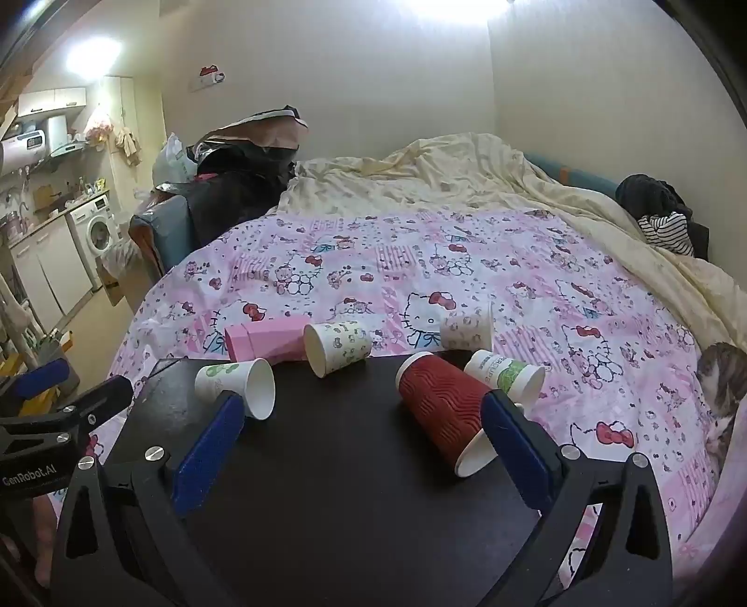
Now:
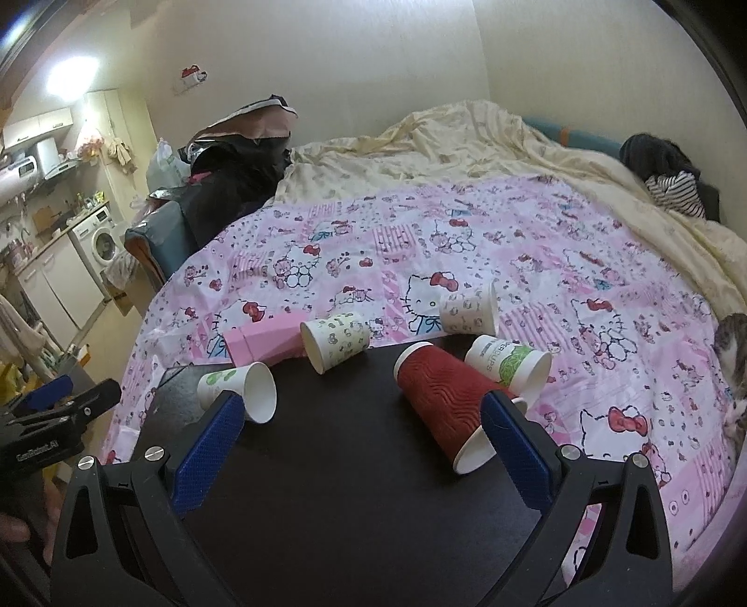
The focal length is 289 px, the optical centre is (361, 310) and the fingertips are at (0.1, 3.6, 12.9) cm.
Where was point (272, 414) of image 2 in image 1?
[270, 412]
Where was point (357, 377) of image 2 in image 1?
[357, 383]
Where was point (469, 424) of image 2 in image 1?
[474, 425]
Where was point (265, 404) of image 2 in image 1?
[265, 401]
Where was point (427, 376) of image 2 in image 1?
[431, 382]
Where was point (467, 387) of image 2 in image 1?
[469, 393]
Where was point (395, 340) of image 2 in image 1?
[394, 351]
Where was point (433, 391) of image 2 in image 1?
[437, 395]
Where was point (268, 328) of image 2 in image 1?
[270, 329]
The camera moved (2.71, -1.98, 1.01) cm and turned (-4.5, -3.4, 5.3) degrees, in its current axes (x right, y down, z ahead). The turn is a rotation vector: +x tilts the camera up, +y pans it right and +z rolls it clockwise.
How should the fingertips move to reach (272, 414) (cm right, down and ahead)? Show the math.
Same point in image 1: (270, 412)
Lens distortion: small
Without the rotation = (270, 412) rotated by (4.5, 3.4, -5.3) degrees = (299, 393)
Parallax in x = 299 - 272 = 27 px
Pixels from centre = 299 - 361 = -62 px
Depth = (focal length · move right - pixels from centre · move ahead) / parallax = (289 · 2.71 - (-62) · 1.01) / 27 = (783.19 - (-62.62)) / 27 = 845.81 / 27 = 31.3 cm
Right of the camera ≈ -10.5 cm
Down from the camera ≈ 12.3 cm
Offset = (right, down, depth) - fingertips = (-10.5, 12.3, 31.3) - (0.1, 3.6, 12.9) = (-10.6, 8.7, 18.4) cm
Would the fingertips close on that exact spot? no
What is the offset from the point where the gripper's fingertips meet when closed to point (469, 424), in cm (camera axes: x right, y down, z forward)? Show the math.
Same point in image 1: (474, 425)
Lens distortion: large, but it has little effect on this depth
Without the rotation = (474, 425) rotated by (4.5, 3.4, -5.3) degrees = (500, 391)
Parallax in y = 391 - 424 = -33 px
Pixels from centre = 391 - 310 = 81 px
Depth = (focal length · move down - pixels from centre · move ahead) / parallax = (289 · (-1.98) - 81 · 1.01) / (-33) = (-572.22 - 81.81) / (-33) = -654.03 / (-33) = 19.8 cm
Right of the camera ≈ 8.3 cm
Down from the camera ≈ 8.8 cm
Offset = (right, down, depth) - fingertips = (8.3, 8.8, 19.8) - (0.1, 3.6, 12.9) = (8.2, 5.2, 6.9) cm
Would the fingertips close on that exact spot? no
